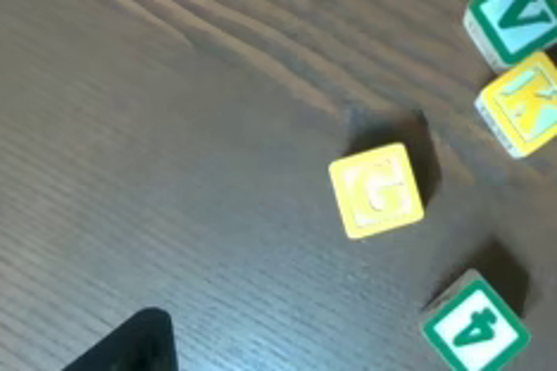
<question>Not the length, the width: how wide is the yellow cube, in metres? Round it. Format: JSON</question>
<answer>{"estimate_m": 0.03}</answer>
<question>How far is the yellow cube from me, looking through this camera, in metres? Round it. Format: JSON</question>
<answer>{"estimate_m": 0.29}</answer>
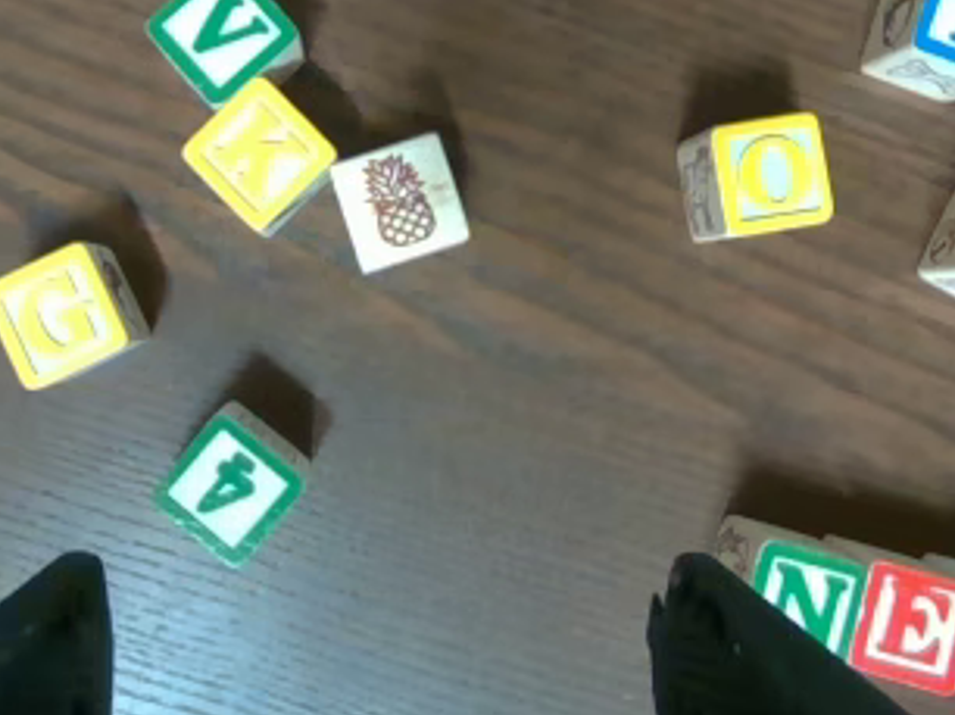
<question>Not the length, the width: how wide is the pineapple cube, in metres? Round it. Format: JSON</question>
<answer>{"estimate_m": 0.03}</answer>
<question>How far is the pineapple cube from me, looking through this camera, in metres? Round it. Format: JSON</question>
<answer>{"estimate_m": 0.27}</answer>
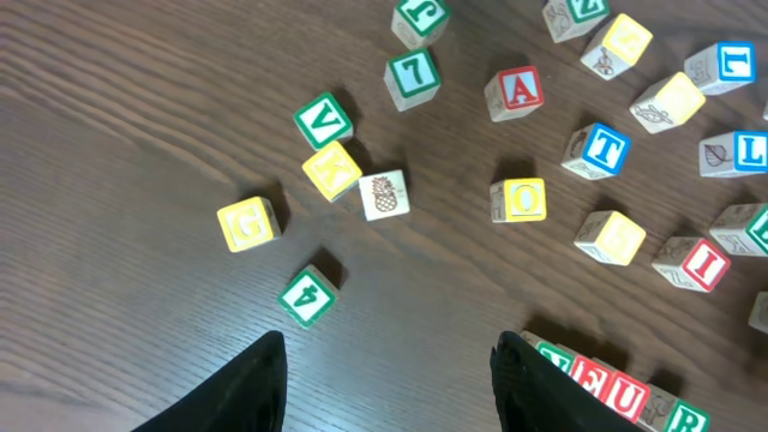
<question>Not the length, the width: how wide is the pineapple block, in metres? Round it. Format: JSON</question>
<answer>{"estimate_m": 0.03}</answer>
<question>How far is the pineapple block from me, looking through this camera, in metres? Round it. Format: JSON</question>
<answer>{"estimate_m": 0.27}</answer>
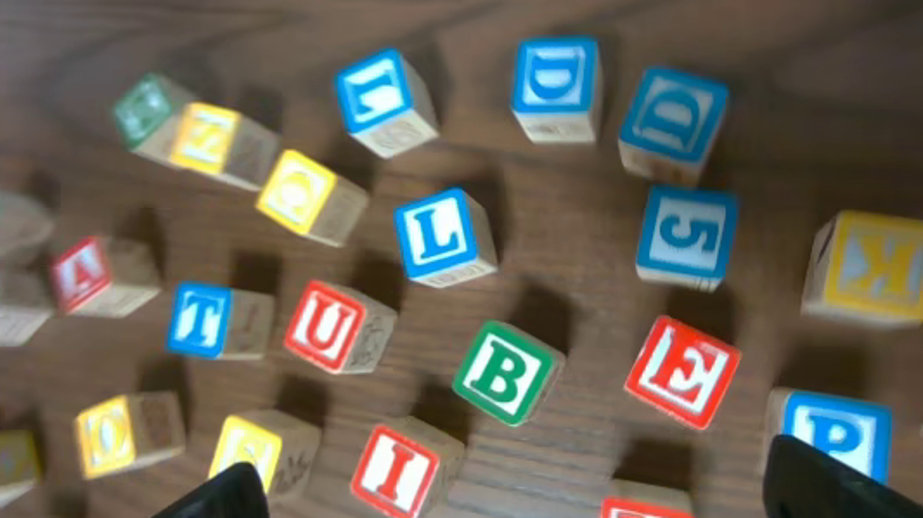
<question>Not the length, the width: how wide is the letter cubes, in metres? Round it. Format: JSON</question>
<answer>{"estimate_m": 0.03}</answer>
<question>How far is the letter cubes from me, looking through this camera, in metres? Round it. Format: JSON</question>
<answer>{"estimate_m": 0.19}</answer>
